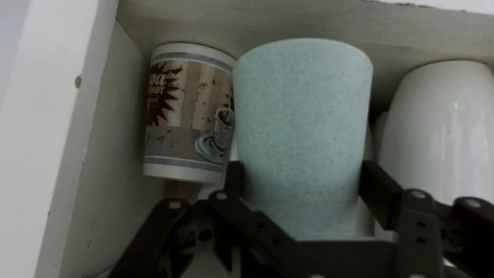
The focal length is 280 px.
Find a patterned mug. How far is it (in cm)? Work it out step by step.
Position in the image: (185, 111)
Endpoints: (186, 180), (195, 44)
Size in pixels = √((195 - 186)² + (180 - 44)²) = 136 px
Real size ≈ 11.3 cm
Depth = focal length × real size / size in pixels = 280 × 11.3 / 136 = 23.3 cm
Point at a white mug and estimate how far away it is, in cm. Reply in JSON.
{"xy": [444, 131], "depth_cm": 20.7}
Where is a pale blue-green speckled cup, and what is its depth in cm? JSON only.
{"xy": [302, 115], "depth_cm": 14.0}
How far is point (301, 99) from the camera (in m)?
0.139
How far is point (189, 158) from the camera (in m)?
0.231
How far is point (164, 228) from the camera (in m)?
0.099
